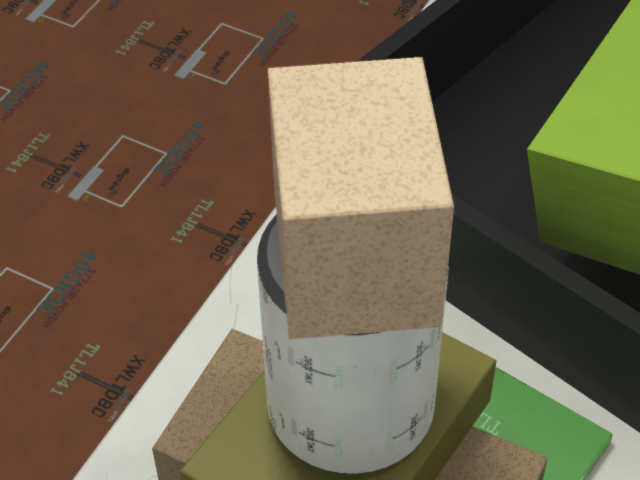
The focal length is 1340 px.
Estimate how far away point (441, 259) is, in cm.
45.7
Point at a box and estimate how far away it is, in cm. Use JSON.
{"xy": [359, 197], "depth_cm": 43.8}
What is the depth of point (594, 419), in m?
0.72
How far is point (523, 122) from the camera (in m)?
0.86
